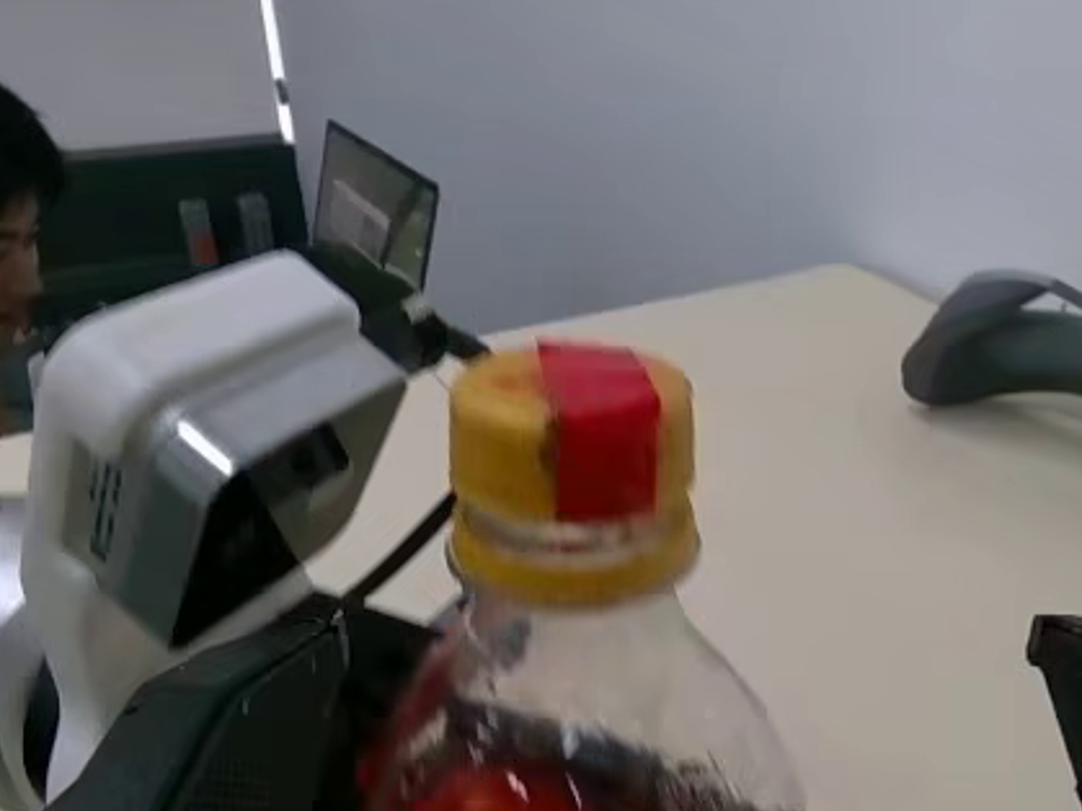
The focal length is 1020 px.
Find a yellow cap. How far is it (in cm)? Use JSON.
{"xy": [569, 435], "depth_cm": 10.2}
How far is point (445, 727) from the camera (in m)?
0.132
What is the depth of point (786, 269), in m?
0.898
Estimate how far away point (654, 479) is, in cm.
10.7
